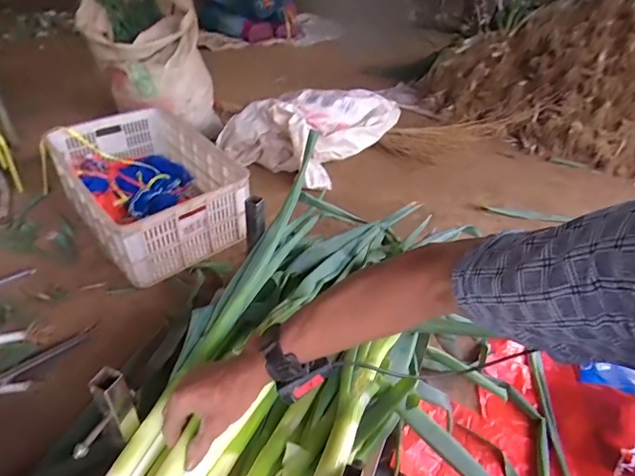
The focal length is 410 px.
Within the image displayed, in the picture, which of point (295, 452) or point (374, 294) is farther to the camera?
point (295, 452)

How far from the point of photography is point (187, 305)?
3.583ft

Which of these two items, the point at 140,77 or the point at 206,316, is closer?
the point at 206,316

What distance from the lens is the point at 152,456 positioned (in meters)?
0.477

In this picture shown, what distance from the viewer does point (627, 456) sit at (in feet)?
2.518

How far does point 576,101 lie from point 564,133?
0.164 m

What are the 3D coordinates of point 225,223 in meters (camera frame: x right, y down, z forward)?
(-0.272, -0.043, 1.227)

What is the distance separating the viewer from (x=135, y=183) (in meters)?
1.384

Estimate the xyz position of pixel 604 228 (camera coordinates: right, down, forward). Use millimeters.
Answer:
(169, -5, 243)

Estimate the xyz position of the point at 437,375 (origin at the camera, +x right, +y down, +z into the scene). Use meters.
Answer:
(0.275, 0.316, 0.946)

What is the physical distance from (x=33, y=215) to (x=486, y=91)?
7.542 ft

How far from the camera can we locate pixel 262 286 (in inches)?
25.76

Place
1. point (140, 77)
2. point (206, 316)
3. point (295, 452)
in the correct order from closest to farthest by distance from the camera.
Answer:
point (295, 452)
point (206, 316)
point (140, 77)

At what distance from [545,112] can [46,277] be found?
2211mm

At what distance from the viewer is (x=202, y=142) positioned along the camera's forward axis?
1.318 meters

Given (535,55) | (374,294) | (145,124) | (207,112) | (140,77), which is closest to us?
(374,294)

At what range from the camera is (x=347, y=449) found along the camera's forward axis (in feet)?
1.523

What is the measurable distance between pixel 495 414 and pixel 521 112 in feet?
5.213

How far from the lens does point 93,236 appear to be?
1.285 meters

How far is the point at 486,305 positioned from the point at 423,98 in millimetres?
2523

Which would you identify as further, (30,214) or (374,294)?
(30,214)

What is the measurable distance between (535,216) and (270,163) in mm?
1044

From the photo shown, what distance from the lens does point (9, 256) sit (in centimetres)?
120.0
